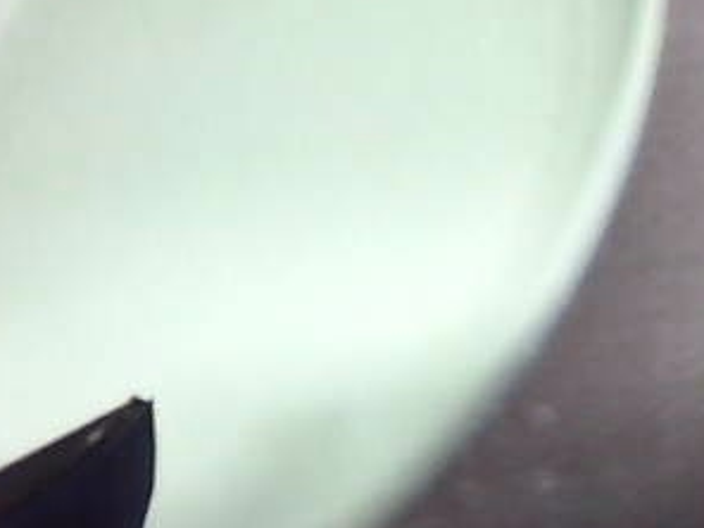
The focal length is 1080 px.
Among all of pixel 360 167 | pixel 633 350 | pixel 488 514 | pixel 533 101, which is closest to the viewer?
pixel 533 101

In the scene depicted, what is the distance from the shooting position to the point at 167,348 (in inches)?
9.58

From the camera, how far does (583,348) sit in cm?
37.9

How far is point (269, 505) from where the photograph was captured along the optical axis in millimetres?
214

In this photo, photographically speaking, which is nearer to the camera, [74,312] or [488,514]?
[74,312]

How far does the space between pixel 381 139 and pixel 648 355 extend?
171 mm

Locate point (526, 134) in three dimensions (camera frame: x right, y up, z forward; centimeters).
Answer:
(3.4, 2.6, 21.1)

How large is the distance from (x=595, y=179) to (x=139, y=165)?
0.122 meters

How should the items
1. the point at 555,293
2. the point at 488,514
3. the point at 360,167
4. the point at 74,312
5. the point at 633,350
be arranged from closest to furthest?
1. the point at 555,293
2. the point at 360,167
3. the point at 74,312
4. the point at 633,350
5. the point at 488,514

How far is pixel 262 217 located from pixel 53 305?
5.3 cm

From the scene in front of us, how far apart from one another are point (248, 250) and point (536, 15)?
0.264 ft

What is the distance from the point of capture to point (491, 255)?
209mm

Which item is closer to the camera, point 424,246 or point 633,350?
point 424,246

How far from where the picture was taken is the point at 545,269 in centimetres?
19.2

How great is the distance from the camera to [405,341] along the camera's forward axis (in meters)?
0.217

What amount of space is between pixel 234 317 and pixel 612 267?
0.184 meters

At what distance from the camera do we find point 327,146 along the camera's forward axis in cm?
23.8

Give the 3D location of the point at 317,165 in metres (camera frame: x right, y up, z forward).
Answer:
(-0.007, 0.022, 0.238)

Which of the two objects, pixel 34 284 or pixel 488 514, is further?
pixel 488 514

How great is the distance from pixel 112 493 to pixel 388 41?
0.148m

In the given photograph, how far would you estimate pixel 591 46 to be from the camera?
0.203m

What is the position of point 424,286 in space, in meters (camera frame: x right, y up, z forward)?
(0.014, -0.005, 0.217)

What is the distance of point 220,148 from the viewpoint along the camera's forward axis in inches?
9.93
